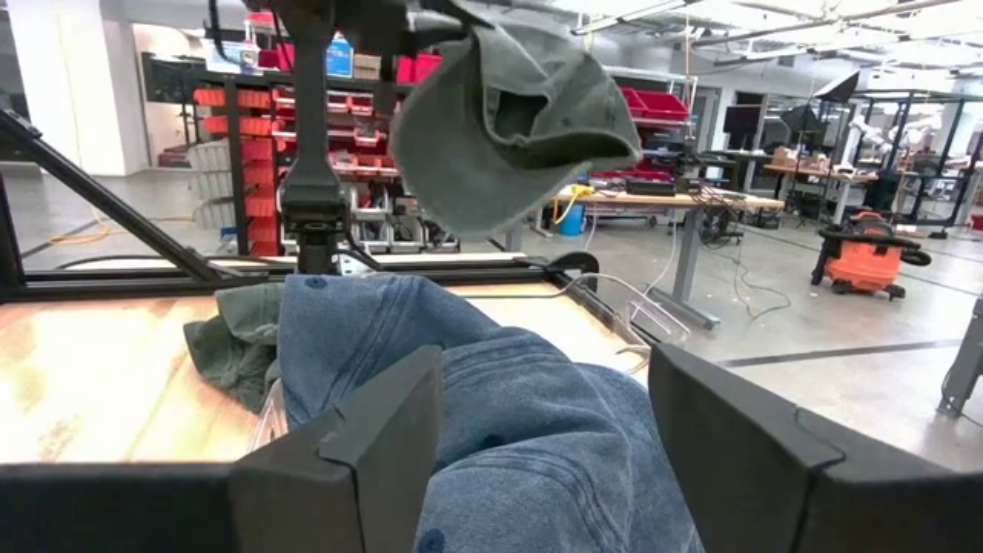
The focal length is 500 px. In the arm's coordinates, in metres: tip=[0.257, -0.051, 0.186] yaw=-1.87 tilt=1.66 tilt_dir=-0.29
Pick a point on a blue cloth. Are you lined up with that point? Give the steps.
Blue cloth: at (555, 481)
Going straight down, the gripper lands: below the picture
Gap right in the picture ~ 0.017 m
Gap up in the picture ~ 0.069 m
Picture right, in the arm's axes = (cos(yaw), sin(yaw)) = (cos(-1.87), sin(-1.87)) = (-0.295, -0.956)
Picture up, in the arm's axes = (-sin(yaw), cos(yaw)) = (0.956, -0.295)
Move = gap right * picture right + gap up * picture up = 0.017 * (-0.295, -0.956) + 0.069 * (0.956, -0.295) = (0.061, -0.037) m
New position = tip + move = (0.257, -0.051) + (0.061, -0.037) = (0.318, -0.088) m
Distance to move = sqrt(0.061**2 + (-0.037)**2) = 0.071 m
Lined up (within 0.02 m)? 0.071 >= 0.02, so no
